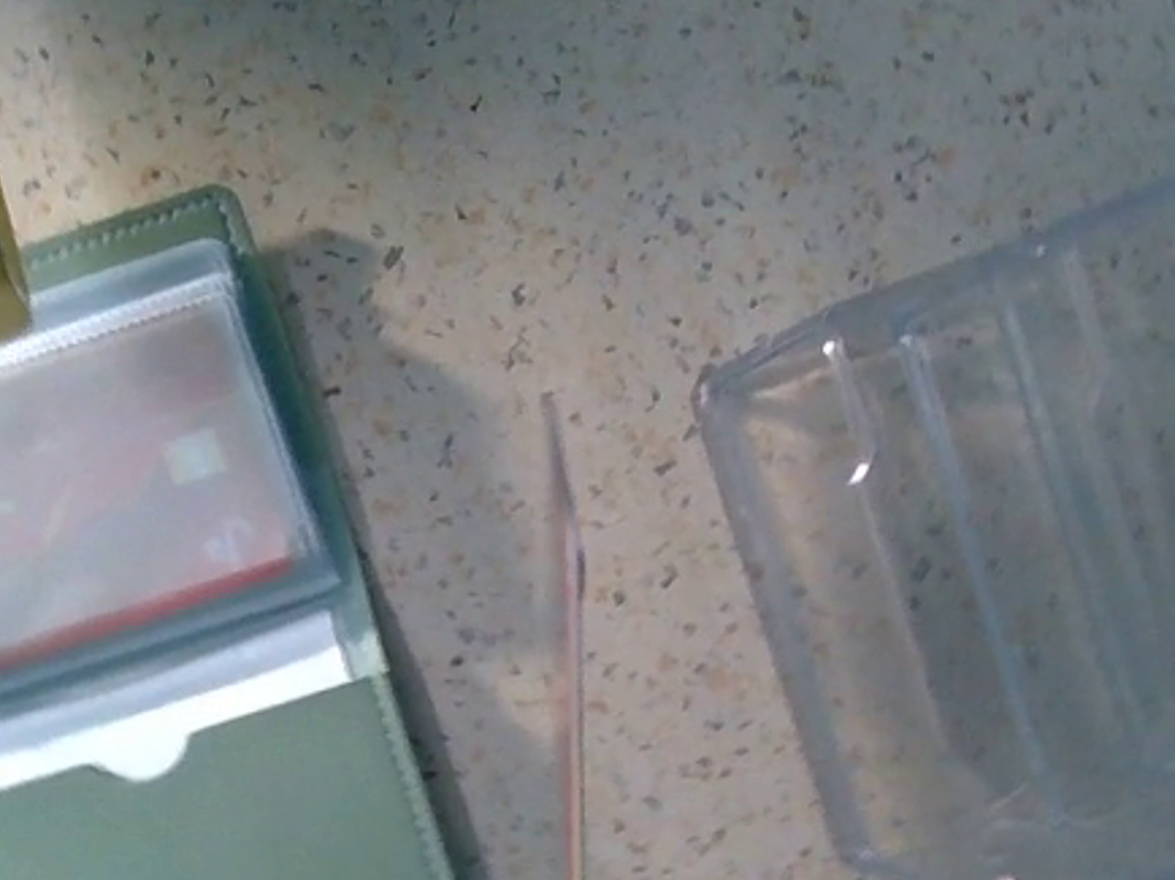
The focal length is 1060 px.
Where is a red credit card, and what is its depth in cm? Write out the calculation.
Location: (93, 488)
Endpoints: (6, 365), (101, 636)
Apparent size = √((101 - 6)² + (636 - 365)²) = 287 px
True size ≈ 5.5 cm
Distance from the camera = focal length · true size / apparent size = 1060 · 5.5 / 287 = 20.3 cm
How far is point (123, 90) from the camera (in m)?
0.212
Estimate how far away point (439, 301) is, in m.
0.212
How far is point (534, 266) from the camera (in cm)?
21.1
